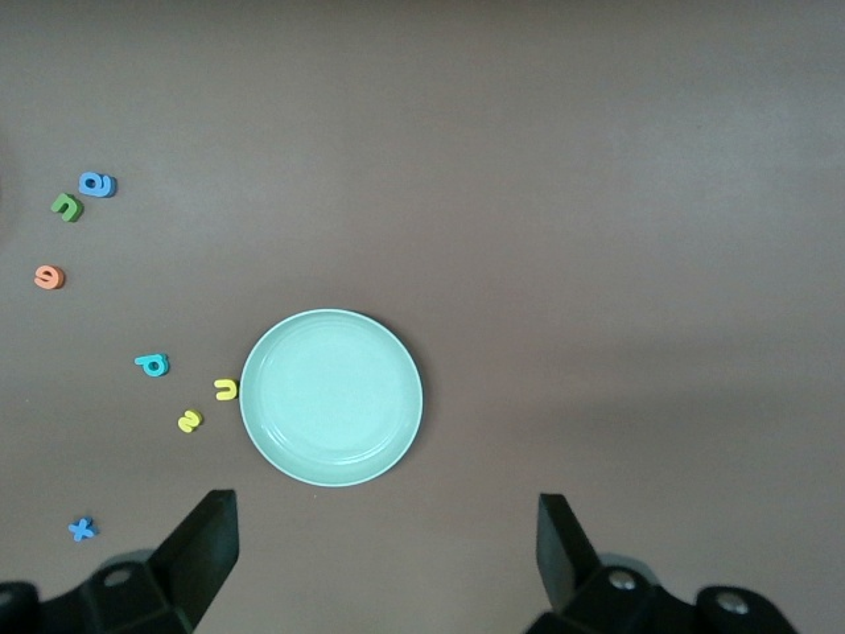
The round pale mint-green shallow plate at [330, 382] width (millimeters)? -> About 196 millimeters.
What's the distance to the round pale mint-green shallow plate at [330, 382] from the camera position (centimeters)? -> About 56.9 centimeters.
